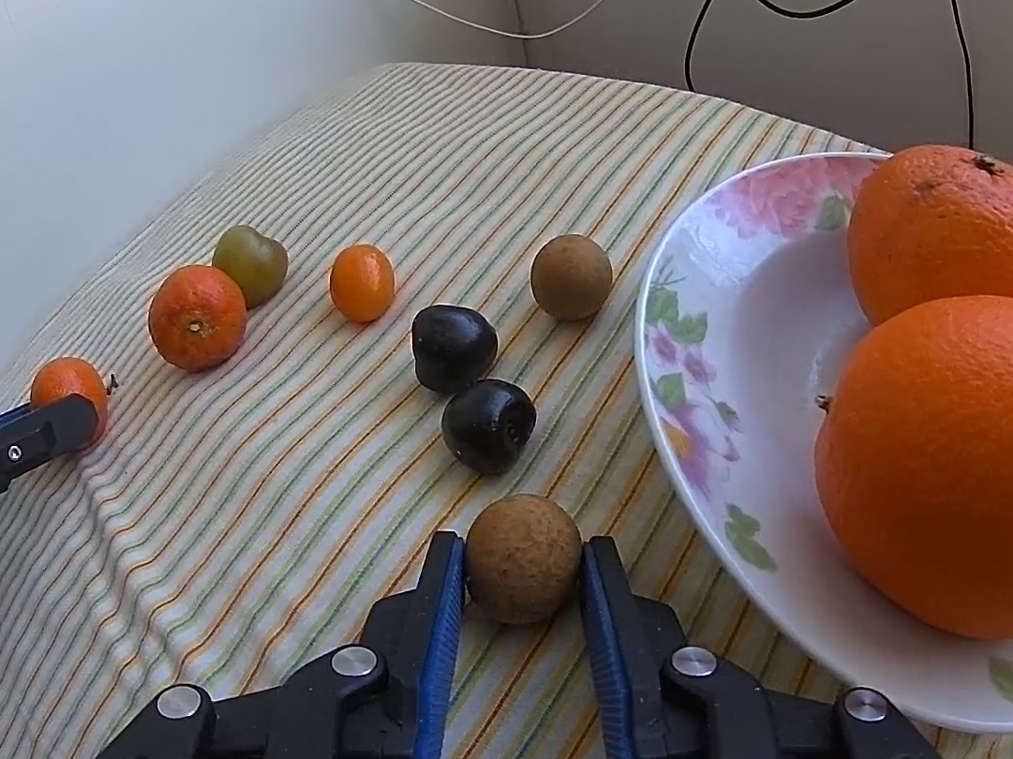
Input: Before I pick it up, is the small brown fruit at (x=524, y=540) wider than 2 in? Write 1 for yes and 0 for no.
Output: 0
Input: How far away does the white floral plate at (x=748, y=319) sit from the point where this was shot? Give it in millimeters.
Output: around 142 mm
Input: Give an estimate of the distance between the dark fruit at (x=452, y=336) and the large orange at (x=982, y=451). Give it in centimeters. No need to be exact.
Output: around 13 cm
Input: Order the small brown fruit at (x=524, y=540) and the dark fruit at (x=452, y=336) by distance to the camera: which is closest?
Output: the small brown fruit
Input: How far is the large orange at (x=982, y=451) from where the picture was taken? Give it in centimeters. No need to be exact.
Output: around 7 cm
